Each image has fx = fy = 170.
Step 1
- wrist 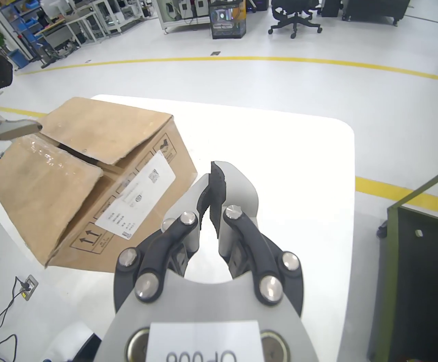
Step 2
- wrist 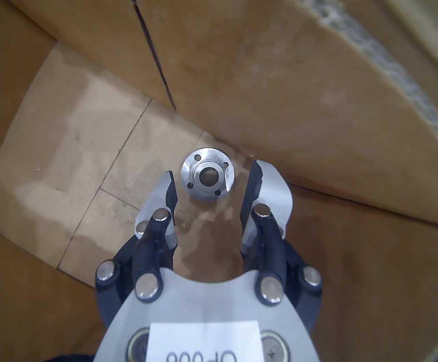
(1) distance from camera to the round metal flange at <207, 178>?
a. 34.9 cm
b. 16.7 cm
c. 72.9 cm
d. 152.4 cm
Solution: b.
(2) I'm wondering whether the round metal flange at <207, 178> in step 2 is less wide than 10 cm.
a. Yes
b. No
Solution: a.
